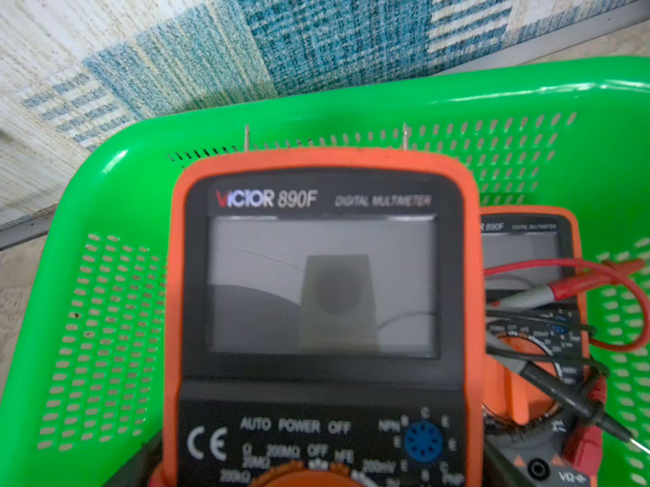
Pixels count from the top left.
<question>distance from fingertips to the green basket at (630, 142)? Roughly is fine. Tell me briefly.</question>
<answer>The straight-line distance between the gripper tips and the green basket at (630, 142) is 19 cm.</answer>
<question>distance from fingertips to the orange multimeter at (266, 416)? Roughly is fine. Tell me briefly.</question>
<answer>The straight-line distance between the gripper tips and the orange multimeter at (266, 416) is 4 cm.</answer>
